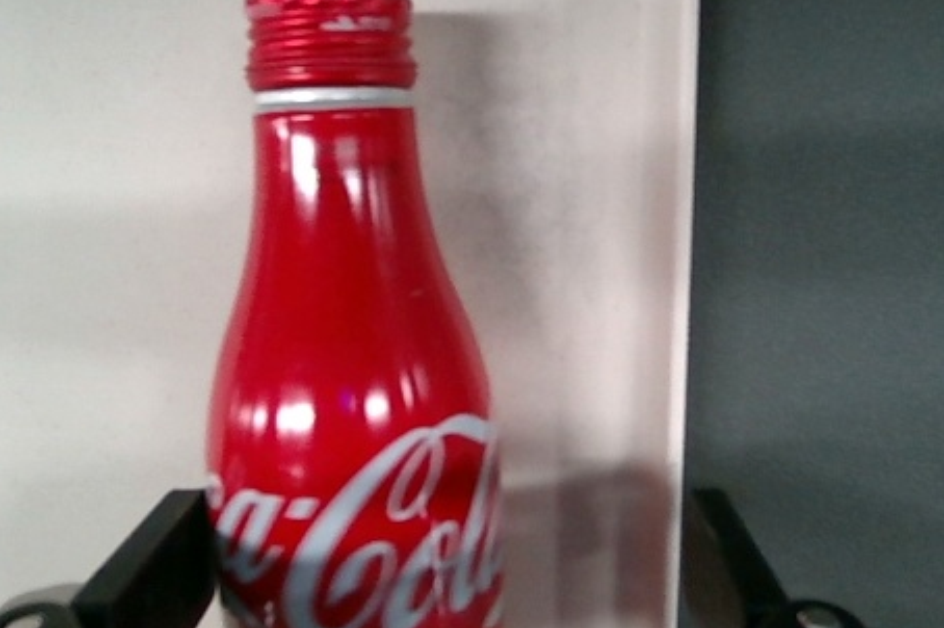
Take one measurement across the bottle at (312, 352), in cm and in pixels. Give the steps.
Actual span ≈ 4.3 cm
Endpoints: (221, 352), (477, 352)
Span in the image = 477 − 221 = 256 px
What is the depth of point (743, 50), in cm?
16.4
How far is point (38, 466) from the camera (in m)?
0.18
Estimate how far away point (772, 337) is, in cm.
17.1
